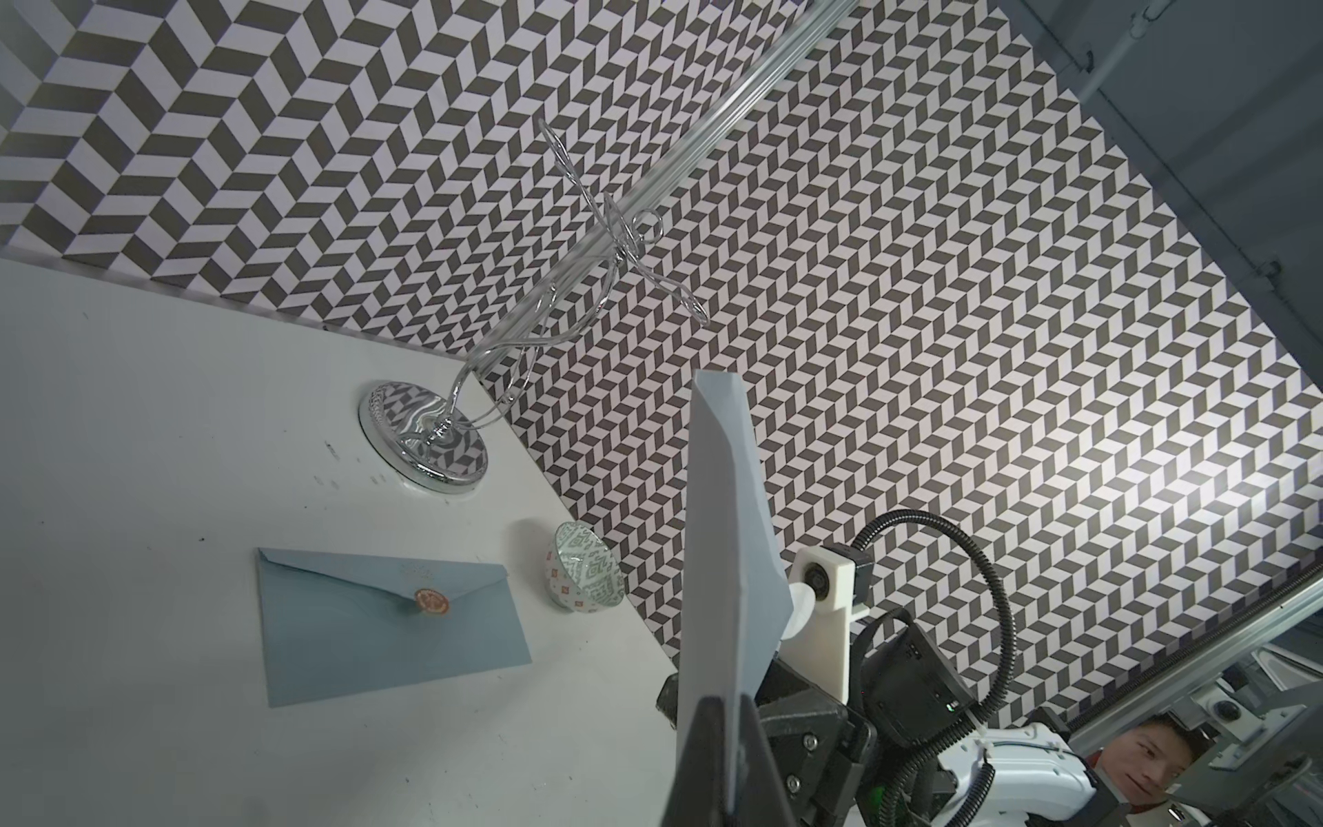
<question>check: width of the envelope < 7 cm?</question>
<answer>no</answer>
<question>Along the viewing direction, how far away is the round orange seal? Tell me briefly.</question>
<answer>Around 42.6 cm.</answer>
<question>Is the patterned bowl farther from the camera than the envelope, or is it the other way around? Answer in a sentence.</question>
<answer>The patterned bowl, it's more distant.</answer>
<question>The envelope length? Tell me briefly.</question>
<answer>Probably 21.7 cm.</answer>
